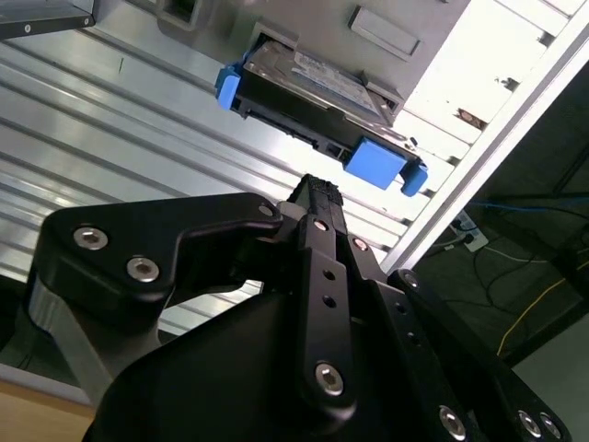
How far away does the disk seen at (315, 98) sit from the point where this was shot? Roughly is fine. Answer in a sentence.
The photo places the disk seen at (315, 98) at a depth of 18 centimeters.
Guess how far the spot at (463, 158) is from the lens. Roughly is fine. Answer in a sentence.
The depth of the spot at (463, 158) is 35 centimeters.
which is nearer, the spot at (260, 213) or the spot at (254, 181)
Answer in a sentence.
Of the two, the spot at (260, 213) and the spot at (254, 181), the one nearest the camera is the spot at (260, 213).
